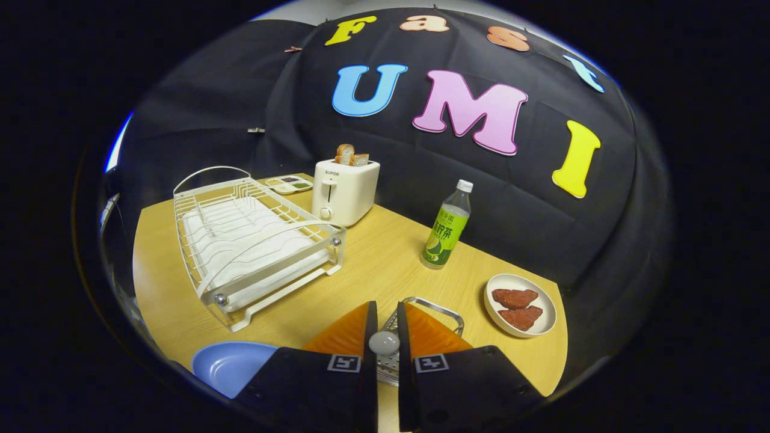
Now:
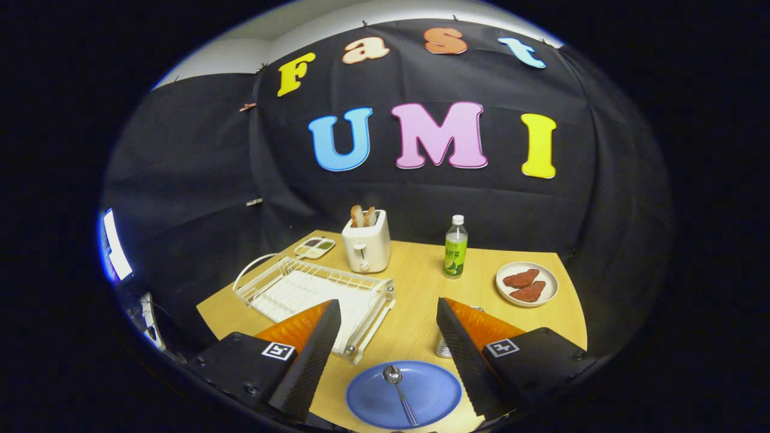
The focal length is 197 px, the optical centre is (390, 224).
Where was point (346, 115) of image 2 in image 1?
[380, 68]
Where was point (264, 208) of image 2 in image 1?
[263, 140]
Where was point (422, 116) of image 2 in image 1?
[459, 85]
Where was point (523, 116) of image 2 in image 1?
[569, 122]
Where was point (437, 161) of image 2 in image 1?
[459, 132]
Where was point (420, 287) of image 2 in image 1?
[384, 262]
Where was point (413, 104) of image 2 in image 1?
[453, 73]
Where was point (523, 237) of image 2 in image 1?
[525, 252]
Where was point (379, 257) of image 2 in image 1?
[348, 207]
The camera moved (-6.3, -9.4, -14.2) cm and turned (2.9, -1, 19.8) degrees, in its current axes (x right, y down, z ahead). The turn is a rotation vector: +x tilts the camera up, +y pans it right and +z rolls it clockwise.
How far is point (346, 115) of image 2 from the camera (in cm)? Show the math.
Same point in image 1: (380, 68)
Lens distortion: too large to triangulate
Depth by eye ~ 70.0 cm
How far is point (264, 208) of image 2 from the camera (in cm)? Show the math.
Same point in image 1: (263, 140)
Lens distortion: too large to triangulate
Depth by eye ~ 100.8 cm
